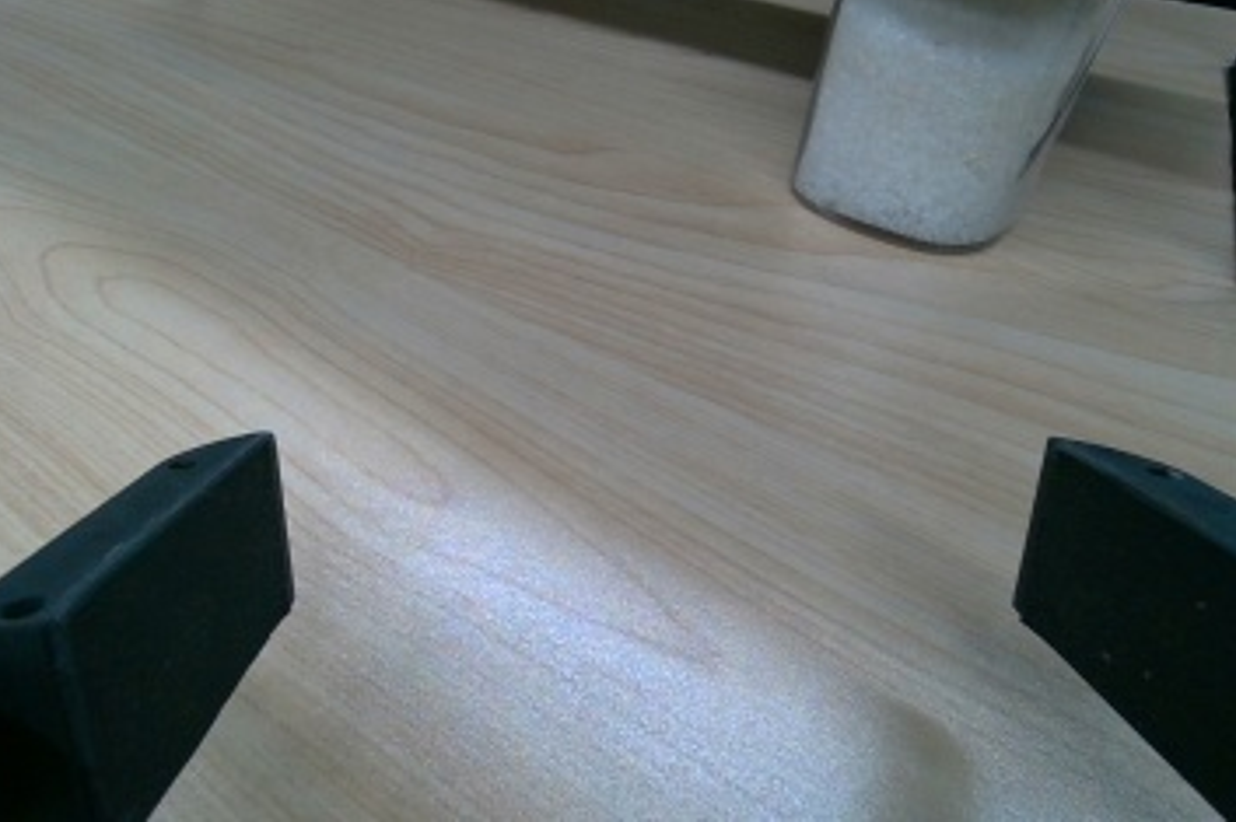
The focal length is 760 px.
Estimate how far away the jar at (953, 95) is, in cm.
25.4
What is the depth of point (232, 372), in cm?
21.4
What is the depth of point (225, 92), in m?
0.351
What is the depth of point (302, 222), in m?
0.273
